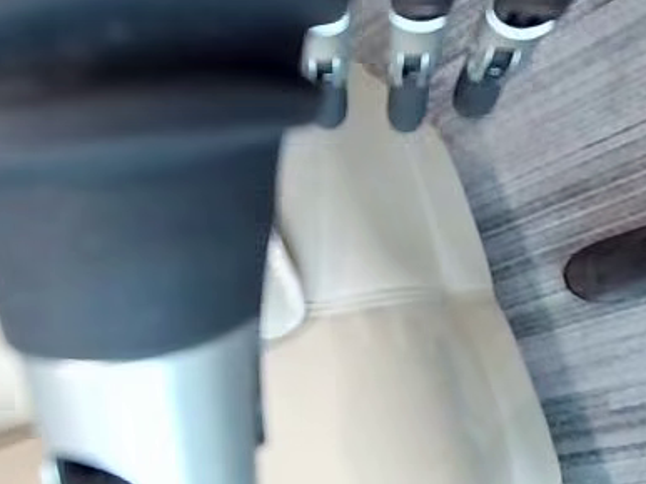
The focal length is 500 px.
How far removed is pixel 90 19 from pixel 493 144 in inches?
23.18

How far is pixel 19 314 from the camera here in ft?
0.224

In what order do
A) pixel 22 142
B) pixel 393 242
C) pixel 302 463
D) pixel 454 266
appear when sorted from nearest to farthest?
pixel 22 142 < pixel 302 463 < pixel 393 242 < pixel 454 266

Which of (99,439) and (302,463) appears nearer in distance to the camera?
(99,439)

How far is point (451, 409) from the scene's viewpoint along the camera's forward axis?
1.008ft

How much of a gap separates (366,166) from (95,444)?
0.287 meters

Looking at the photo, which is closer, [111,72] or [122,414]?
[111,72]

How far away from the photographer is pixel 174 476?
86 millimetres

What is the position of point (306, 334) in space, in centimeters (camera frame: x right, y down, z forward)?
(-1.0, 5.2, 28.5)

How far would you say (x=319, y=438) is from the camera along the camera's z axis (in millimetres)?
275

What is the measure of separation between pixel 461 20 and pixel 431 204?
0.310 metres

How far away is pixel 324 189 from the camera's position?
298 millimetres

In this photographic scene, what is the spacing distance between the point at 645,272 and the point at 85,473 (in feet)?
1.761

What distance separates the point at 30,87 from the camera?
47mm

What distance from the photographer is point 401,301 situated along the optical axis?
12.26 inches

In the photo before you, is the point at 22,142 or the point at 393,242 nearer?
the point at 22,142

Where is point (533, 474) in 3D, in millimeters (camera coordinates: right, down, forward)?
(159, 177, 382)

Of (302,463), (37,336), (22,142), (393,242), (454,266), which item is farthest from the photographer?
(454,266)

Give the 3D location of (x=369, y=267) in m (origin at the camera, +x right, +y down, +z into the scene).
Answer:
(0.028, 0.015, 0.304)

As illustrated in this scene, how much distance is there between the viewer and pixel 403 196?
0.382 meters

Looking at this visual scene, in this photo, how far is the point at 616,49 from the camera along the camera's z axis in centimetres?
51.9

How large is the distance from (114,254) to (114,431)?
1.47 inches

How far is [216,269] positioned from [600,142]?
1.837 feet
